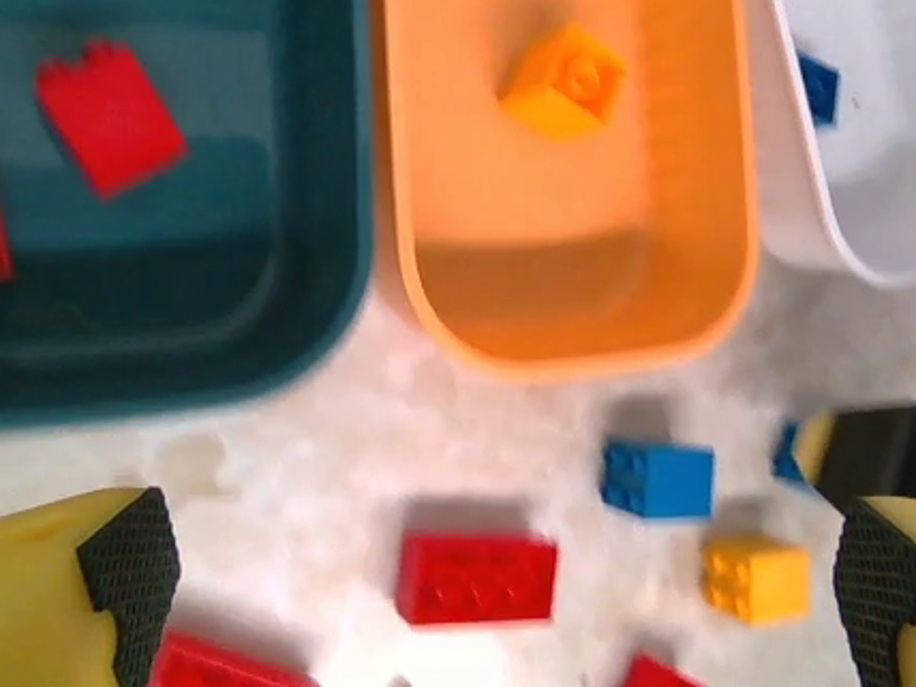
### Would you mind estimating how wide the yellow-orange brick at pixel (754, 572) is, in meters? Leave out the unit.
0.050

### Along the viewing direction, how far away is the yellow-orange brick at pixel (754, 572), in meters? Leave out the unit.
0.391

